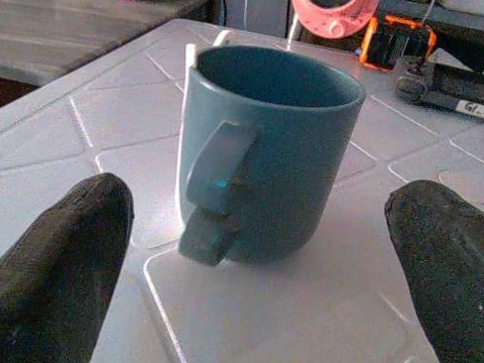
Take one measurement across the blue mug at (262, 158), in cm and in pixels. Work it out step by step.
True span ≈ 6.7 cm
Endpoints: (180, 149), (337, 168)
Span in pixels = √((337 − 180)² + (168 − 149)²) = 158 px
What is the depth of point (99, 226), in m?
0.079
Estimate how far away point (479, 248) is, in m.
0.070
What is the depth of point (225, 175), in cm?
12.7
